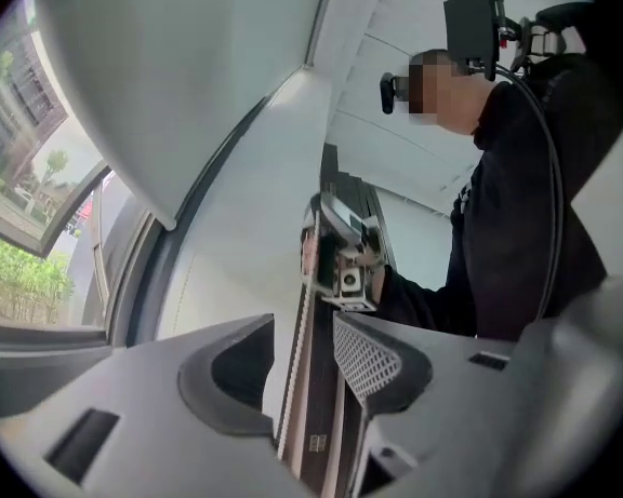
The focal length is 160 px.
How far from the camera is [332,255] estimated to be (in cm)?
25.2

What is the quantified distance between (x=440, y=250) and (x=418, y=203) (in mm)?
730

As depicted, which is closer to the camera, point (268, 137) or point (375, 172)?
point (268, 137)

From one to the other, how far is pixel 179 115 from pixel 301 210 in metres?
0.299

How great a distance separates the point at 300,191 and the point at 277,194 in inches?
2.20

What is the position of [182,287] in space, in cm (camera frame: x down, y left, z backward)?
(7.3, 22.7, -24.0)

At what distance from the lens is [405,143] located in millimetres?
1412

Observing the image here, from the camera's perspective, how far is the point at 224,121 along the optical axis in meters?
0.301

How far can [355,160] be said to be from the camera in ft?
5.590

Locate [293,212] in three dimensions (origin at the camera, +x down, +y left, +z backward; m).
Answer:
(-0.081, 0.039, -0.350)

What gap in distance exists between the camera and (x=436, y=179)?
171.4 cm

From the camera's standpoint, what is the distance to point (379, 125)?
51.62 inches

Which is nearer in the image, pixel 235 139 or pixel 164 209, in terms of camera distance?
pixel 164 209

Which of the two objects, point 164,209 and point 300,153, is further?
point 300,153

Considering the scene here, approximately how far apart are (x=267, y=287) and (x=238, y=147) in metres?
0.378

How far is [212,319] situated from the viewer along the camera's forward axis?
0.239 m

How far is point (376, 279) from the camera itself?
26.7cm

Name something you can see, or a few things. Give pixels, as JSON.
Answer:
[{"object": "green hedge", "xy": [3, 277]}]
